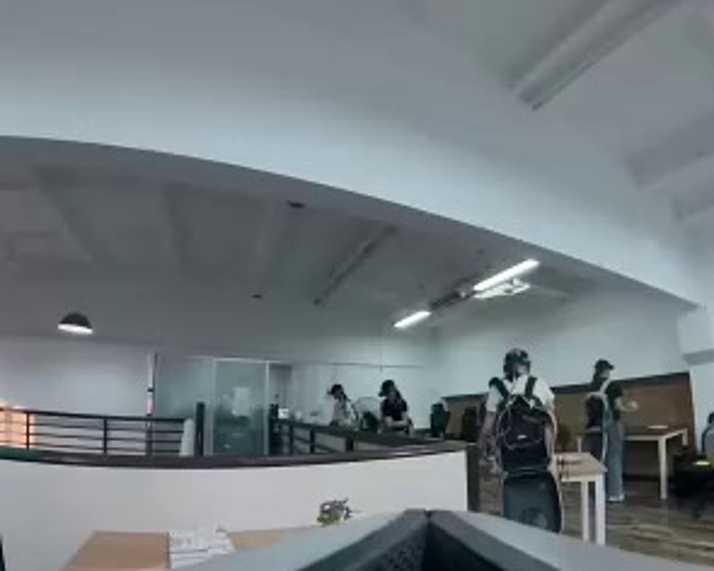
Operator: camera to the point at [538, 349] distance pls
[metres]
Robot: 5.07
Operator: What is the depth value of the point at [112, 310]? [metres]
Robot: 5.54
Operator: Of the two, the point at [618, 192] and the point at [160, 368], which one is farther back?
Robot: point at [160, 368]
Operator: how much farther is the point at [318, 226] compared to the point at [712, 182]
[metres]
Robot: 2.09
